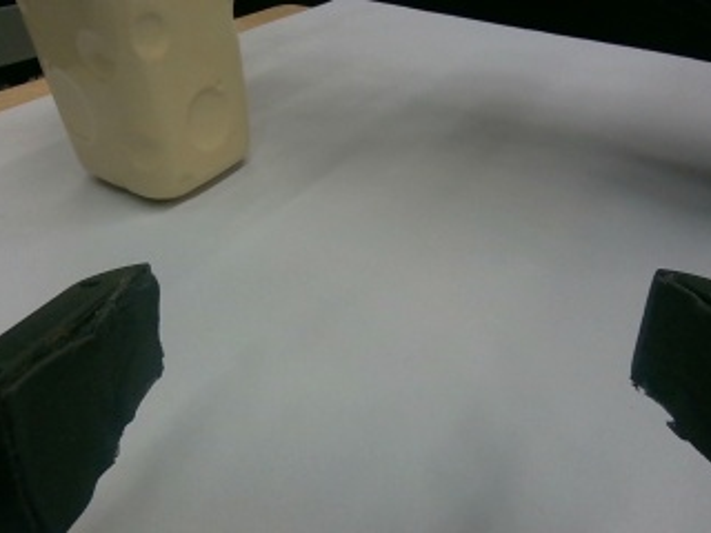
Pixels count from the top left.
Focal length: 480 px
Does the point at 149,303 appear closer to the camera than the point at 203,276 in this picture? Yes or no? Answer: Yes
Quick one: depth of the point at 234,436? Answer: Approximately 16.8cm.
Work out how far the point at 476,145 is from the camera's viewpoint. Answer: I'd say 33.7cm.
